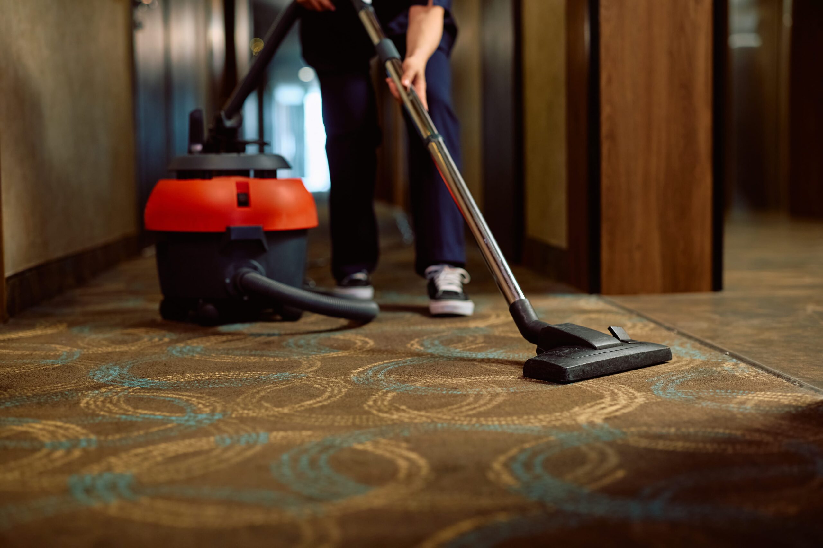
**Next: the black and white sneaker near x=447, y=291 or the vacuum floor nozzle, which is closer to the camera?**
The vacuum floor nozzle.

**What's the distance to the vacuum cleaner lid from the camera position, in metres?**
2.5 m.

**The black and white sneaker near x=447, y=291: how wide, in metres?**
0.1 m.

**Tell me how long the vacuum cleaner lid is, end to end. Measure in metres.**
0.3 m.

